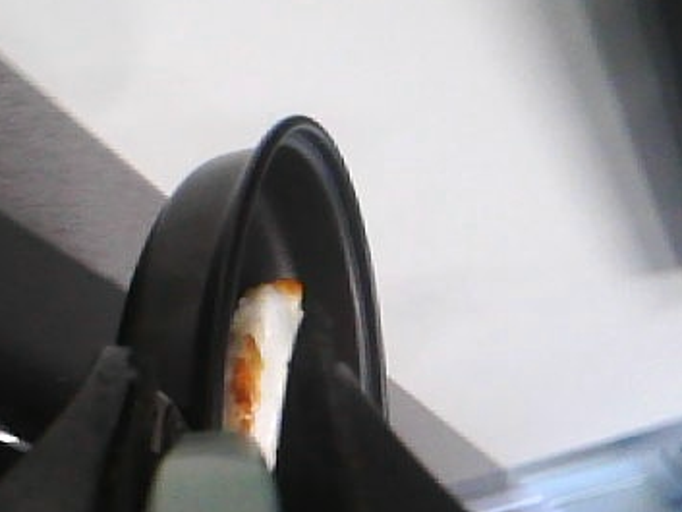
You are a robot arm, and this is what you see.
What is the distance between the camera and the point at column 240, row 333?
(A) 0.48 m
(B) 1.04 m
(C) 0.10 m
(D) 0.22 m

(D)

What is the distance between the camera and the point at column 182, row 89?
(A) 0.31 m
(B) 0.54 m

(B)

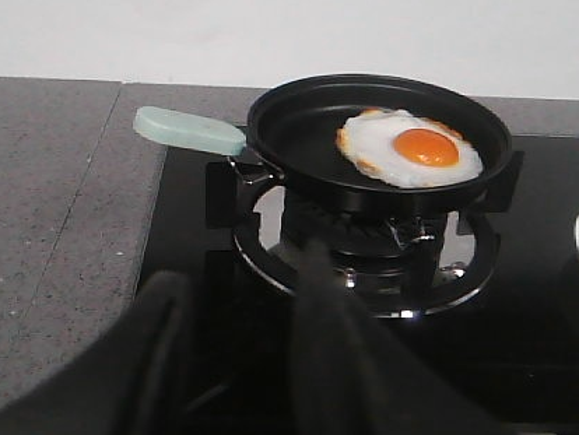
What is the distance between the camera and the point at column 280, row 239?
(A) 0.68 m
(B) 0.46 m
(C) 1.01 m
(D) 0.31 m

(B)

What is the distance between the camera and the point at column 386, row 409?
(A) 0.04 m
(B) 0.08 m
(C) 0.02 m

(B)

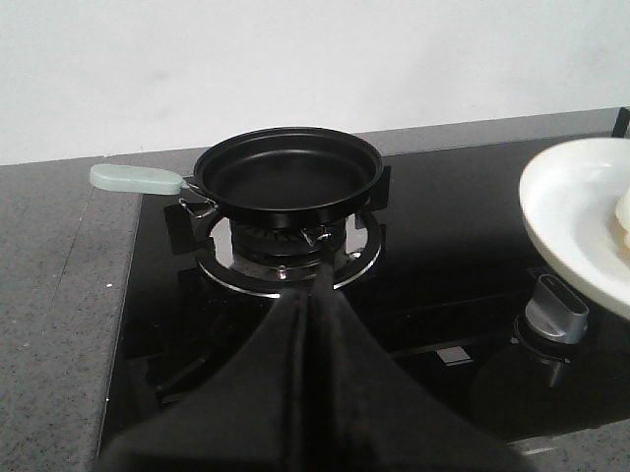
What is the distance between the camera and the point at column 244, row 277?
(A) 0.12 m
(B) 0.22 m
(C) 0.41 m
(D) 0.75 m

(C)

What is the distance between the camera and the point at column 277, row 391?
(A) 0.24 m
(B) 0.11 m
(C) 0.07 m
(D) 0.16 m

(C)

